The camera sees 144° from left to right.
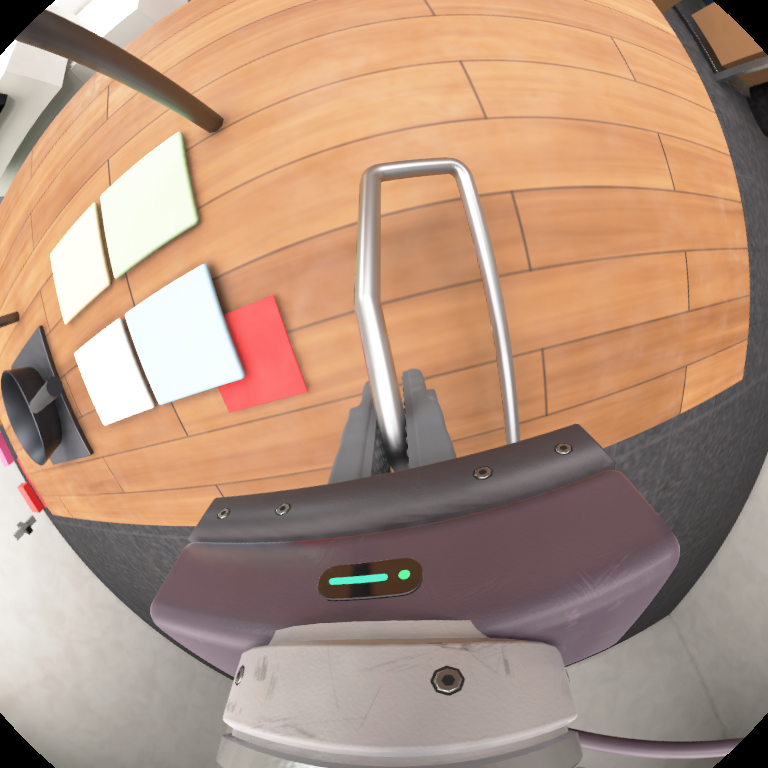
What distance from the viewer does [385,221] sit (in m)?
0.215

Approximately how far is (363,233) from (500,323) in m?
0.106

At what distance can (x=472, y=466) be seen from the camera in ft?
0.224

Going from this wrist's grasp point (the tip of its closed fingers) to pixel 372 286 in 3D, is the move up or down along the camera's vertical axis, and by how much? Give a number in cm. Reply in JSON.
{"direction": "up", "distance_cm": 4.7}

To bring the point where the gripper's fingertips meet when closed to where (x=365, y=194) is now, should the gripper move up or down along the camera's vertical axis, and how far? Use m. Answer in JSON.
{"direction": "up", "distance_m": 0.102}

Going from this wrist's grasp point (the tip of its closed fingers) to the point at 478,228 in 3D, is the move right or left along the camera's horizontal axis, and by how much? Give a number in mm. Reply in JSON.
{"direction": "right", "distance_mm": 50}

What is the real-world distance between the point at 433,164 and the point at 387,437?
6.10 inches

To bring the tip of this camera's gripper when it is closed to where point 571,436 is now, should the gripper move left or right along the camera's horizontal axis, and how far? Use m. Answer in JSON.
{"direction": "right", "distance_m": 0.039}

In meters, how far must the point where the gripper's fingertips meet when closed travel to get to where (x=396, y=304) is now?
0.087

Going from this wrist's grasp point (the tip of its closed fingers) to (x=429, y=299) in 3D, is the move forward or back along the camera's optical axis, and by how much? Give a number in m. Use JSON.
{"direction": "forward", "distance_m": 0.051}

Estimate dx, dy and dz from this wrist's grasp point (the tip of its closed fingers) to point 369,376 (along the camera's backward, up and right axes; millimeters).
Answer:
(60, 8, -14)

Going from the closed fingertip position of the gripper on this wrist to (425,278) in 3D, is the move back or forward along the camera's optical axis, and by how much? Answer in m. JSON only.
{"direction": "forward", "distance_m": 0.045}

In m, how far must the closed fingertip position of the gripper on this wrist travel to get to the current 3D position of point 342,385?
0.091

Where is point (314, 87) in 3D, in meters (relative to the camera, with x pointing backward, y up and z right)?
(-0.168, 0.254, -0.060)

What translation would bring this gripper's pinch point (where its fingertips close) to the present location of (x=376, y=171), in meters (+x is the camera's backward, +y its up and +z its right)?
(0.047, 0.121, -0.012)

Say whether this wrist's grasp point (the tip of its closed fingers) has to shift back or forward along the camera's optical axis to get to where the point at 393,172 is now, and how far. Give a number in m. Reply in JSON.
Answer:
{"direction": "back", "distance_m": 0.043}

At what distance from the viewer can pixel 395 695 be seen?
0.069ft

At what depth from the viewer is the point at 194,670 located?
2878 mm

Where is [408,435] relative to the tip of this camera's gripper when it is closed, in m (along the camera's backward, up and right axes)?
(0.074, -0.014, 0.001)

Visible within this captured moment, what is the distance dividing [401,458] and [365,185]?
136 mm
